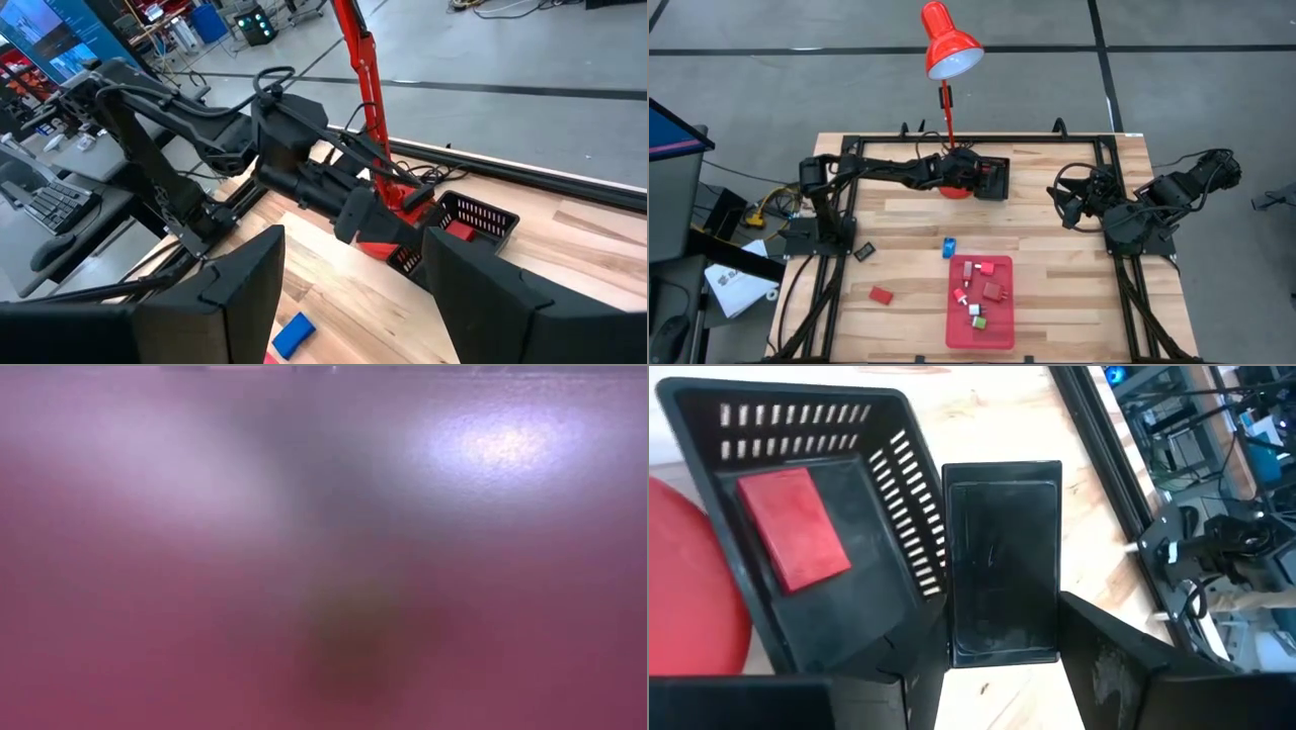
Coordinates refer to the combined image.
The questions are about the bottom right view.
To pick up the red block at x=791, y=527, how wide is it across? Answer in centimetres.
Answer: 3.4 cm
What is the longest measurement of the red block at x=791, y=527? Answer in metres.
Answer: 0.061 m
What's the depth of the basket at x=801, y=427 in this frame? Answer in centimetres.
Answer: 17.3 cm
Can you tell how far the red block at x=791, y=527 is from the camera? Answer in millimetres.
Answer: 167 mm
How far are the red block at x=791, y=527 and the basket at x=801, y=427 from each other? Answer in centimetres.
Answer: 5.4 cm
